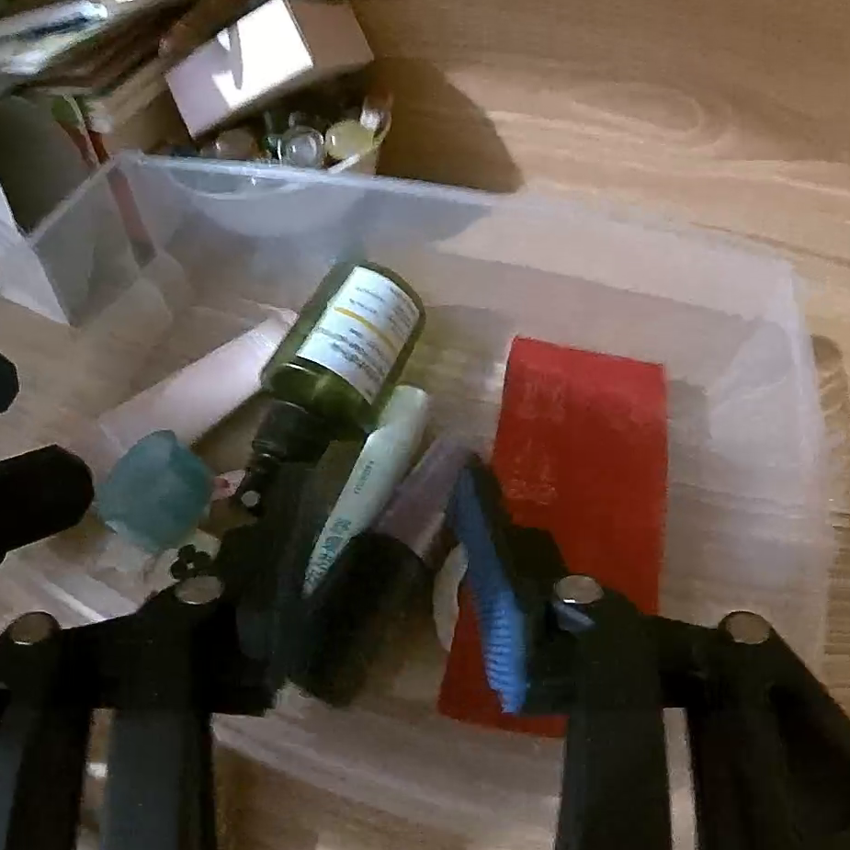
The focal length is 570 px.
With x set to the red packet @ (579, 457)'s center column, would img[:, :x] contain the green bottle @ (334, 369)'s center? yes
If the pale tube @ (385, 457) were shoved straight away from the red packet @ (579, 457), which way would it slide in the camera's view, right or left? left
